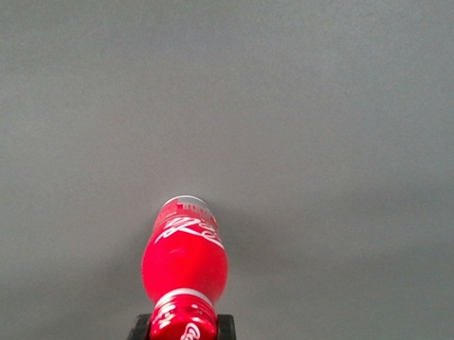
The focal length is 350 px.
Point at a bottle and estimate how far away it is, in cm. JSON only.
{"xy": [185, 267], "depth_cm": 18.4}
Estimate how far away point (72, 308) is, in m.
0.329
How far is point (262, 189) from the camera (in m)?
0.316
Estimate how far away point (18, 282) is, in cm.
32.1
